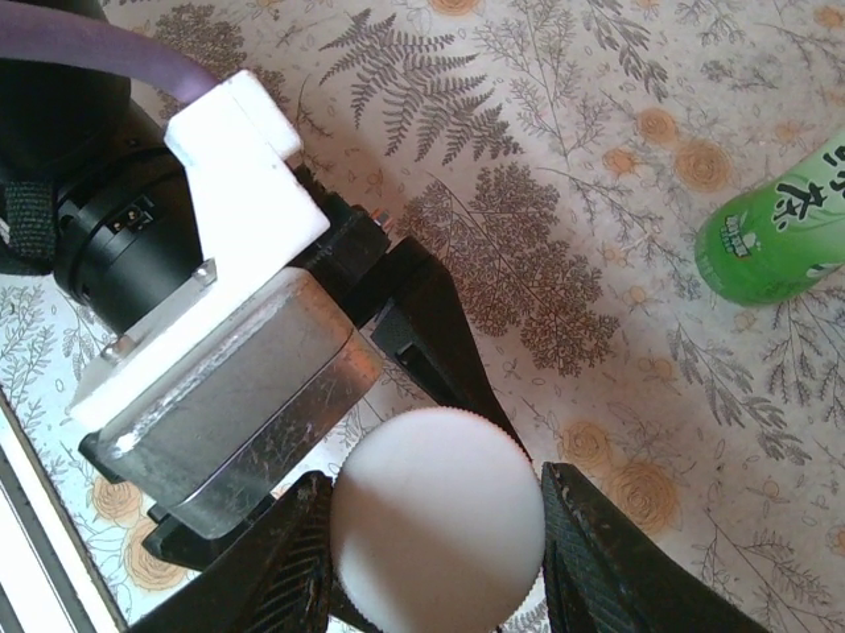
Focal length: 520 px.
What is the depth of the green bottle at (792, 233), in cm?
26.7
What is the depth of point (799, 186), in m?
0.237
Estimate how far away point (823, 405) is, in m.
0.302
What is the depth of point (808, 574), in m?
0.280
